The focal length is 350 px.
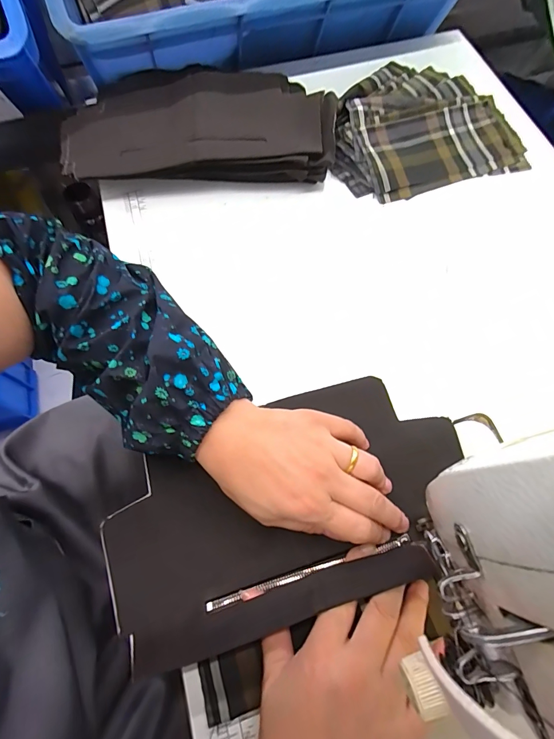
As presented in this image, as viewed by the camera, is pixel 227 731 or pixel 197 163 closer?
pixel 227 731

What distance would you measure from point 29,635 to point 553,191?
0.666 m

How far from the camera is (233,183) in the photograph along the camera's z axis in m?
0.397

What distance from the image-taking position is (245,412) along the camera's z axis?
26.2 centimetres

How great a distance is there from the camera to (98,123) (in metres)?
0.403

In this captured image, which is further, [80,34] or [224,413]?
[80,34]

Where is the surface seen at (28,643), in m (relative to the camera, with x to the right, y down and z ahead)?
(-0.173, 0.190, 0.241)

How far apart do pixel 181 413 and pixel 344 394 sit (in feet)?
0.491

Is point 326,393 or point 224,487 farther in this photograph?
point 326,393

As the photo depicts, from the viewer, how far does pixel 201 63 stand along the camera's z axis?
453 mm

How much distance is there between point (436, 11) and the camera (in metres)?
0.488

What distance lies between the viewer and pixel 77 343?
256 millimetres

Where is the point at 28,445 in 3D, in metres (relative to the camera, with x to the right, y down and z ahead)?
(-0.325, 0.099, 0.455)

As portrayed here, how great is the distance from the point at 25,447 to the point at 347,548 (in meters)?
0.428

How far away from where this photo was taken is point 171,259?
44.8 cm

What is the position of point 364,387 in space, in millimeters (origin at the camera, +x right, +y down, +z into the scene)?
(81, 17, 318)

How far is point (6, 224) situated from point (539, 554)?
1.115ft

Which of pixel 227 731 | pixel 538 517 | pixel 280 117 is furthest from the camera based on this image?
pixel 280 117

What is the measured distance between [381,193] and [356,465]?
1.020 feet

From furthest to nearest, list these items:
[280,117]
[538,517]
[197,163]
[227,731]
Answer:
1. [280,117]
2. [197,163]
3. [227,731]
4. [538,517]

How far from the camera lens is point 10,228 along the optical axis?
0.801 ft

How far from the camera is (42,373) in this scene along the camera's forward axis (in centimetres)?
67.1

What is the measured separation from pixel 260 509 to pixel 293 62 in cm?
56.7
